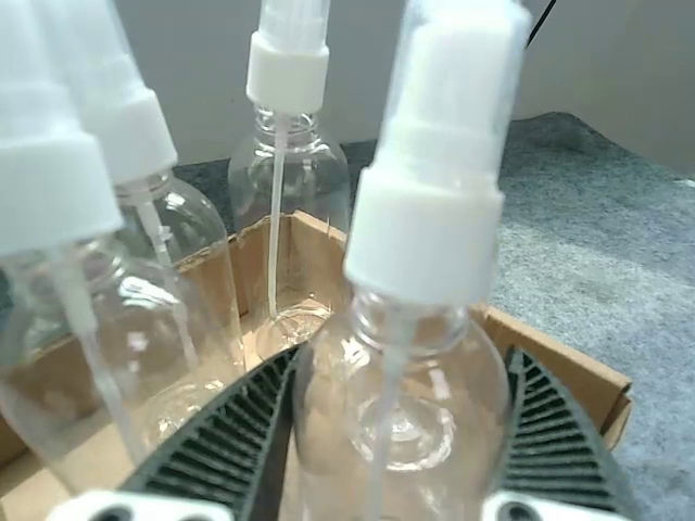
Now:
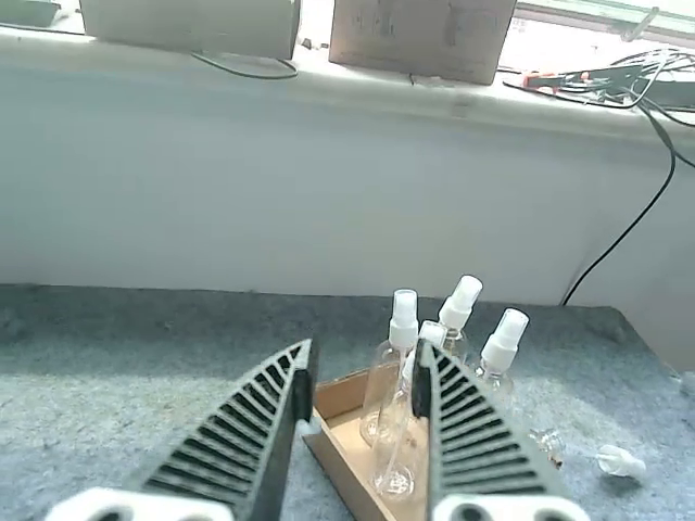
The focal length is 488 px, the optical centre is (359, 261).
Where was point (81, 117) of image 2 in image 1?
out of view
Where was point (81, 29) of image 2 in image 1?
out of view
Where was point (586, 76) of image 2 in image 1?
out of view
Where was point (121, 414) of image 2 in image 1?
out of view
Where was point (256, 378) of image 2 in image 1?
on the gripper
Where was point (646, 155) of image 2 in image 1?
out of view
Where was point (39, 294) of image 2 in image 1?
out of view
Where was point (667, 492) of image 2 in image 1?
out of view
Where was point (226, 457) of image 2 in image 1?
on the gripper
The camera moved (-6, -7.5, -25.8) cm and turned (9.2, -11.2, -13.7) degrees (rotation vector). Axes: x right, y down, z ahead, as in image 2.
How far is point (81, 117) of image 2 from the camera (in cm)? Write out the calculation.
Match in image 1: out of view, so can't triangulate
Depth by eye ~ 48.6 cm
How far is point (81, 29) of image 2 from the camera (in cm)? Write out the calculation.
Match in image 1: out of view, so can't triangulate
Depth by eye ~ 43.4 cm
